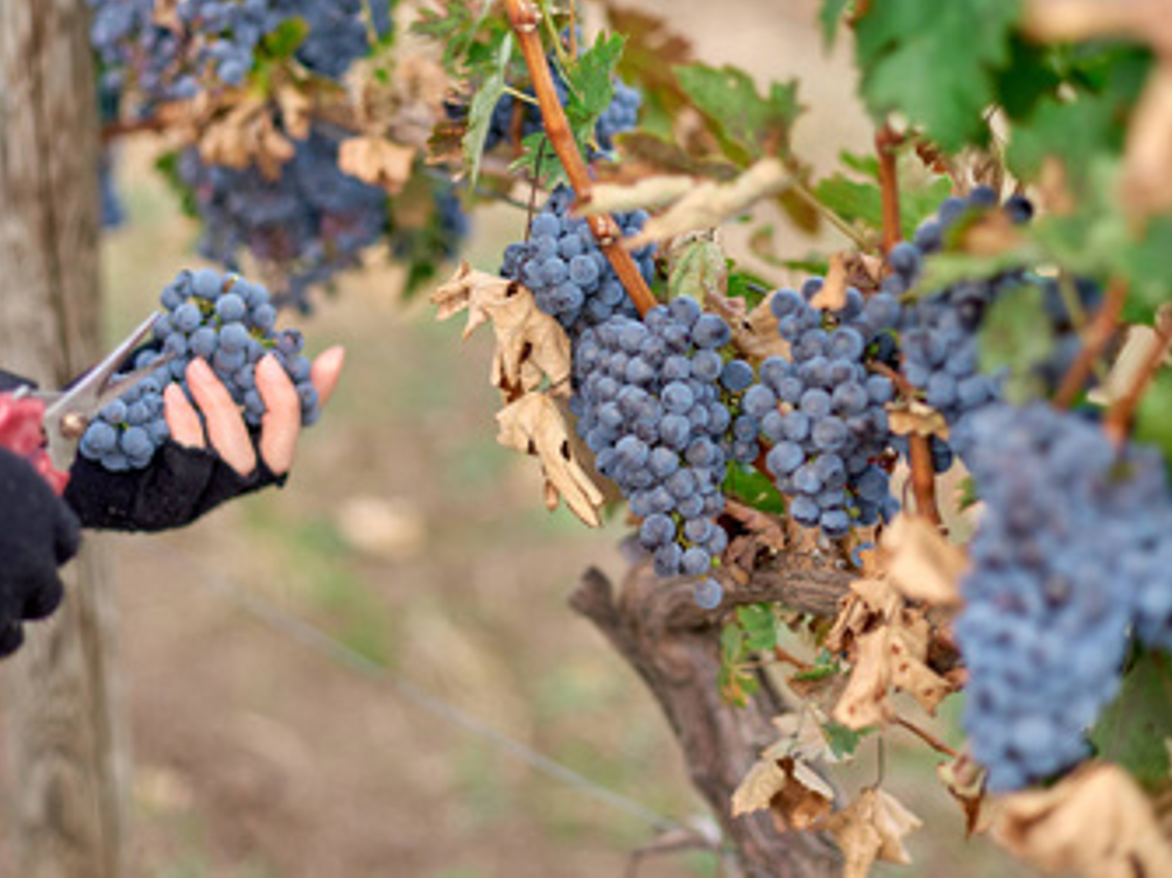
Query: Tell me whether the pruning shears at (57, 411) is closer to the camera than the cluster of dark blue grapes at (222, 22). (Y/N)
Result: Y.
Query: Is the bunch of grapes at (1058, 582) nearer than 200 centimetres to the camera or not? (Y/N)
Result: Y.
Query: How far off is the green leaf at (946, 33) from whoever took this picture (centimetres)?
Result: 92.5
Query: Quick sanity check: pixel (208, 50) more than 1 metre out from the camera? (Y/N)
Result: Y.
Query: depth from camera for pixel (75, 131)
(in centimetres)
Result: 165.8
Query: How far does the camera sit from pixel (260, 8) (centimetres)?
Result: 149.5
